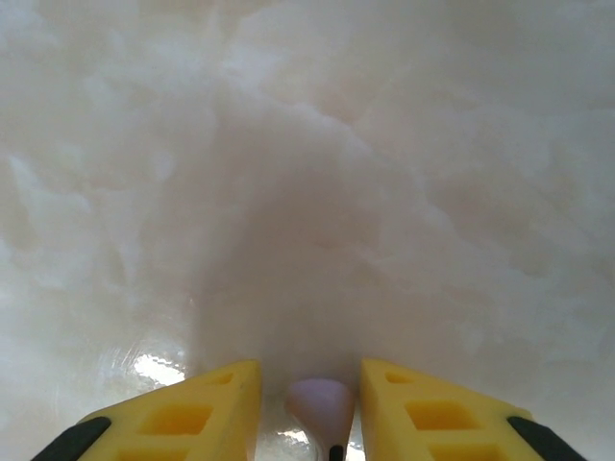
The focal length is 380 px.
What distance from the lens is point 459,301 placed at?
0.299ft

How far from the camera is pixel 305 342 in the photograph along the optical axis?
92 millimetres

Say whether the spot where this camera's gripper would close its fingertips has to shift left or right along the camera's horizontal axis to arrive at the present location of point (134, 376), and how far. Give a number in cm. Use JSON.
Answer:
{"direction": "left", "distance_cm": 4.3}

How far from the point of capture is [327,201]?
0.088 meters

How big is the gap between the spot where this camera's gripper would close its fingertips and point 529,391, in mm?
55

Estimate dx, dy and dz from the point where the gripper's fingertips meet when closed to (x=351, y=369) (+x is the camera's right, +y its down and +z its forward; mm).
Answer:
(10, -2, -1)

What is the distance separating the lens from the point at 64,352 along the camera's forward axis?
0.091 m

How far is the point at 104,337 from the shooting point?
0.091m

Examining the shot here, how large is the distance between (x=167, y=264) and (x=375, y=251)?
49mm

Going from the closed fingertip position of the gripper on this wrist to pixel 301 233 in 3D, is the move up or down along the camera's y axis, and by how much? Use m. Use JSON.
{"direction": "up", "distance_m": 0.035}

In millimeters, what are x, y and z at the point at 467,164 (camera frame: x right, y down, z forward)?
(37, -16, 87)

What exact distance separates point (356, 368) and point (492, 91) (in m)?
0.072

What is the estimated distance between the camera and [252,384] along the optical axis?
0.271ft

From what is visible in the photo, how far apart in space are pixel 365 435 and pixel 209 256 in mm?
54

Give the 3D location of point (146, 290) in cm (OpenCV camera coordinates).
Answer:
(-3.8, 1.3, 9.0)

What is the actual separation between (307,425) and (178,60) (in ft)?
0.284

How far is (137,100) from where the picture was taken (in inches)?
3.34

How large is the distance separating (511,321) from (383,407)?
4.4cm

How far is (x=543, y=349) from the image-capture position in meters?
0.093

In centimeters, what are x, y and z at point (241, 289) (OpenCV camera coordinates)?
(-1.6, 1.3, 9.0)

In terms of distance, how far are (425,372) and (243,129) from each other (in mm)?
73

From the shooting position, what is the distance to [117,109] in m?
0.085
